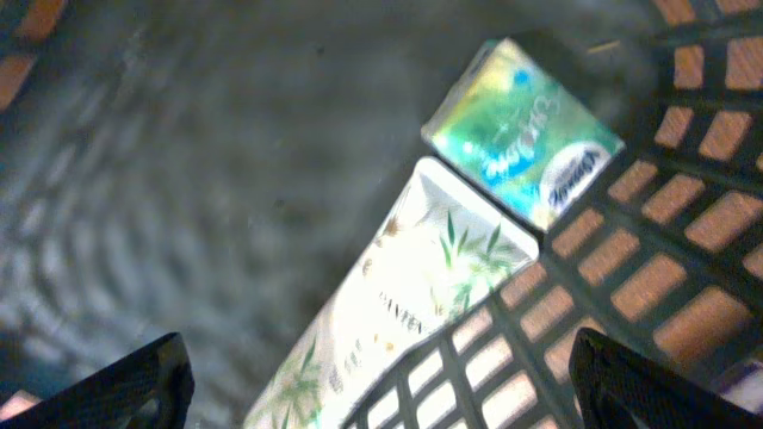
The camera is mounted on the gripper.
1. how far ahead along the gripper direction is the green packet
Roughly 92mm.
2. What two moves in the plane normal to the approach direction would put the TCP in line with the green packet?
55mm right, then 33mm up.
